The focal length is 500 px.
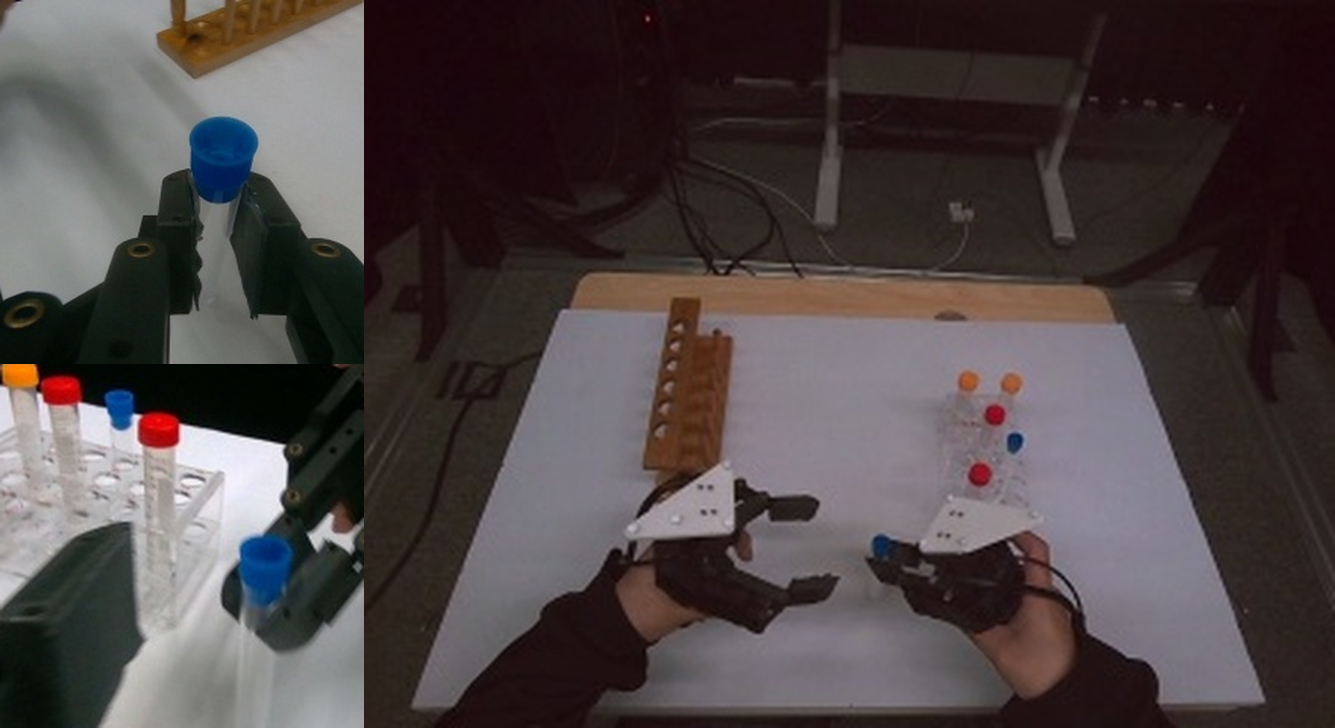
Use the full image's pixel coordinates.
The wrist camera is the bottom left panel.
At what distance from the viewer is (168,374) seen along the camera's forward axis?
3.657 feet

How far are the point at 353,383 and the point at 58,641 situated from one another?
0.165 metres

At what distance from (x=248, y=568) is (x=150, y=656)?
0.516 ft

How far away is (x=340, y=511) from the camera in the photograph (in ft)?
0.680

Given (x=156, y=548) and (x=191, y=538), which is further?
(x=191, y=538)

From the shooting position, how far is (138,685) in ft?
0.922

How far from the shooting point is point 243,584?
0.532ft

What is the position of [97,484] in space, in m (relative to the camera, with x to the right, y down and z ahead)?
(-0.051, -0.039, 0.322)

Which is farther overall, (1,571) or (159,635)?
(1,571)

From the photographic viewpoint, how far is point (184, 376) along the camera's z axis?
109.1 cm

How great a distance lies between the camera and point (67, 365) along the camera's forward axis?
1273 mm

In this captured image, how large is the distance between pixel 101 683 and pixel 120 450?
272 mm

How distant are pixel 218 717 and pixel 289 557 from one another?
0.139 metres

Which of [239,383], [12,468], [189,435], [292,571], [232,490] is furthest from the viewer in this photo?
[239,383]

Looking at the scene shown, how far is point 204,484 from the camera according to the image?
31.6 cm

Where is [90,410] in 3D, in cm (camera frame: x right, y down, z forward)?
(-10.1, -15.3, 58.3)

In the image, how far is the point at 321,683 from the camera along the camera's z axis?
282 millimetres

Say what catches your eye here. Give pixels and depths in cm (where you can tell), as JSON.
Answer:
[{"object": "blue-capped tube", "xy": [264, 607], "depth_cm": 16.1}, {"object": "clear plastic rack", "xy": [83, 509]}]
